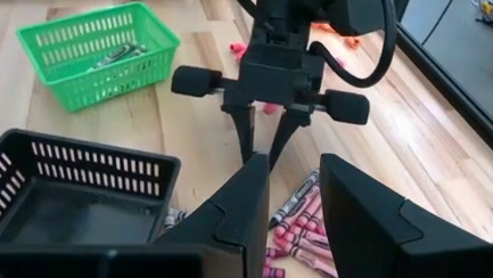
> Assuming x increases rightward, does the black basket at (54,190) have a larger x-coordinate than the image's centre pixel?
No.
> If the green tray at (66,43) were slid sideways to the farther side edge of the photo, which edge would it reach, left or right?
Right.
